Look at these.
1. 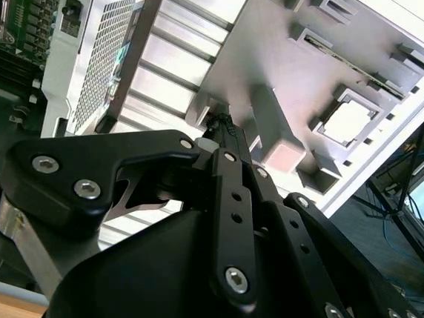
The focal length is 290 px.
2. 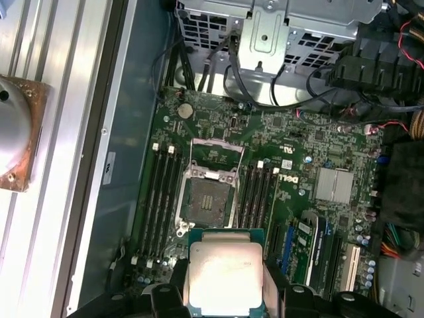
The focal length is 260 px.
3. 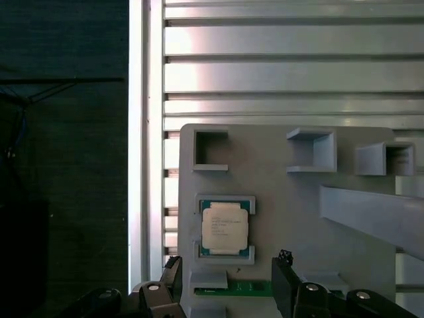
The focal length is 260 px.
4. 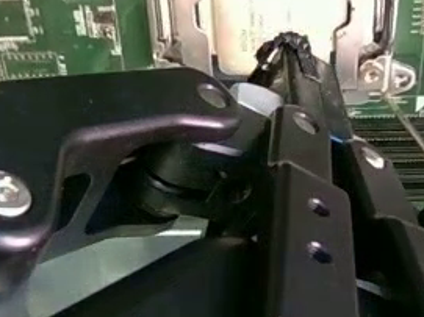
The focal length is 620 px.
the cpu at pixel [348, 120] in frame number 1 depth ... 35.3 centimeters
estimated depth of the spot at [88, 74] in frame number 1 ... 21.0 centimeters
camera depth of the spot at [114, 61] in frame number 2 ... 20.2 centimeters
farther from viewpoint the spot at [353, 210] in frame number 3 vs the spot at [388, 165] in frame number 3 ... the spot at [388, 165] in frame number 3
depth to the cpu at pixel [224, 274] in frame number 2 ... 15.1 centimeters
